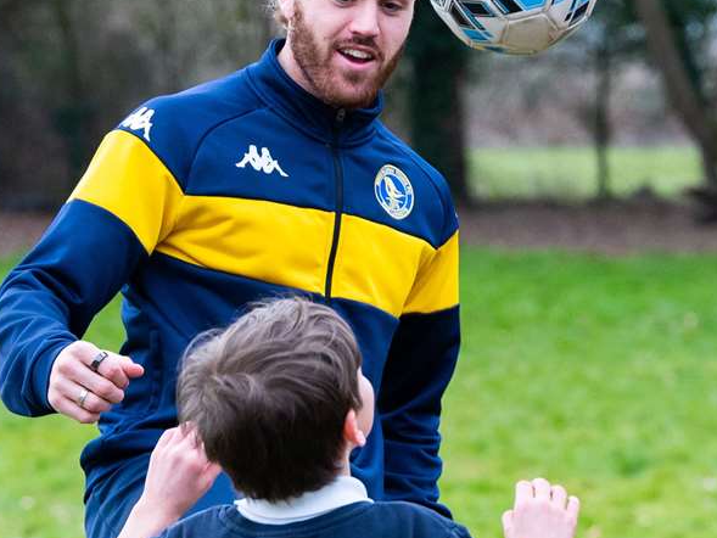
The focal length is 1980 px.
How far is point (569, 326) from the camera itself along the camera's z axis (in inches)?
611

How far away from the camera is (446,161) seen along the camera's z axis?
2688cm

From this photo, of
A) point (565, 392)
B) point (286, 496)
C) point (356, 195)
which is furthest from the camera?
point (565, 392)

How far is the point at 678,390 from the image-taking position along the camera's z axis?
12589 mm

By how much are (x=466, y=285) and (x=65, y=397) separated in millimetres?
14841

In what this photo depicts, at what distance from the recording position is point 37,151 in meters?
27.4

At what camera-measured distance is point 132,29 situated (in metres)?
27.2

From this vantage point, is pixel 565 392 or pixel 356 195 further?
pixel 565 392

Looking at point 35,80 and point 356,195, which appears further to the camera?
point 35,80

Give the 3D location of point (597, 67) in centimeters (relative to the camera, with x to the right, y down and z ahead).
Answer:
(332, -280, 2751)

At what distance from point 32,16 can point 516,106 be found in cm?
688

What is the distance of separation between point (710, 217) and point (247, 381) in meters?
22.0

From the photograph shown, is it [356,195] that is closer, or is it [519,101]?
[356,195]

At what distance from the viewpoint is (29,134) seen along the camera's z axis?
2737cm

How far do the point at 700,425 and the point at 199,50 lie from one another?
16.3m

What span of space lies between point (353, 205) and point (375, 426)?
457 millimetres

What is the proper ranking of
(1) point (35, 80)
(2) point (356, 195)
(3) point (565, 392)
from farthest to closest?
(1) point (35, 80), (3) point (565, 392), (2) point (356, 195)

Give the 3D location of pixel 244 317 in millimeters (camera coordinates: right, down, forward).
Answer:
(-168, 71, 2933)

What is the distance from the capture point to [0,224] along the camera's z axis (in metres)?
25.7

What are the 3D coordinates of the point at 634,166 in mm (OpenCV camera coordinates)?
(3921, -1460, 28016)

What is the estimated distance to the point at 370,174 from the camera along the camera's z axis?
3.99 m

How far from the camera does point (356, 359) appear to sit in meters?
2.85

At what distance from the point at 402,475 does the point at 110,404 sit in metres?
0.87
